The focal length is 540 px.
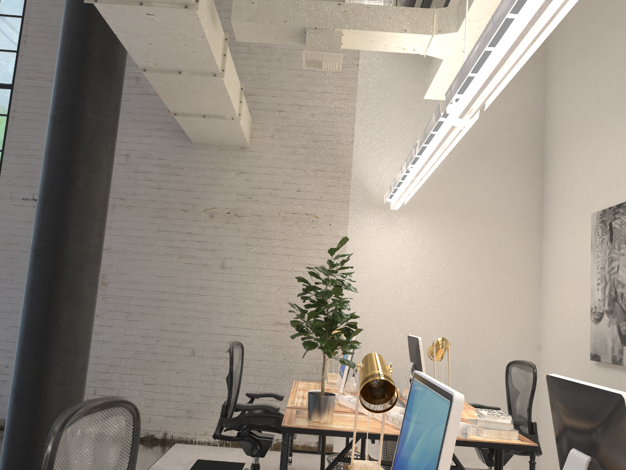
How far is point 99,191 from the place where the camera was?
429 cm

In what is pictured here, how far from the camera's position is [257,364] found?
536cm

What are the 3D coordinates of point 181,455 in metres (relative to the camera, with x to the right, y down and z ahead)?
(-1.19, 1.90, 4.88)

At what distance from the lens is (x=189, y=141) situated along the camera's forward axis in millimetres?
5650

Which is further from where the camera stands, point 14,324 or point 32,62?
point 32,62

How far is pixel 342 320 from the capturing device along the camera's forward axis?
120 inches

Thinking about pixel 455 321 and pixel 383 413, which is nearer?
pixel 383 413

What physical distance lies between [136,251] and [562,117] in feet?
14.5

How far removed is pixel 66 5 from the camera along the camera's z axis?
4.39 metres

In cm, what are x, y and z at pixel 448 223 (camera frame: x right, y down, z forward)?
(138, -20, 554)

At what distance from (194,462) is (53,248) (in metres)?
2.16

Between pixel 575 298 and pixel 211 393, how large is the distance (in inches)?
137

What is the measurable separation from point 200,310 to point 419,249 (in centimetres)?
230

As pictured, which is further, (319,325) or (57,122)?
(57,122)

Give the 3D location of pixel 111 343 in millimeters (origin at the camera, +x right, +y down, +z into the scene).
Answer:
(-2002, 989, 5388)

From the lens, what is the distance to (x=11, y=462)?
3.89m

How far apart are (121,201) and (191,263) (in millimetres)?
977

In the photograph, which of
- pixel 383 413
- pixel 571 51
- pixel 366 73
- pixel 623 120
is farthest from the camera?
pixel 366 73

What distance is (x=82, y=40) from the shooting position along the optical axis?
4281 millimetres

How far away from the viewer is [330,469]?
312cm

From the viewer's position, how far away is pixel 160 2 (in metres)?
3.02

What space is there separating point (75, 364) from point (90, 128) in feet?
5.96

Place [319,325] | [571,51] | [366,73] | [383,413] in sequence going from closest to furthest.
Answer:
[383,413]
[319,325]
[571,51]
[366,73]
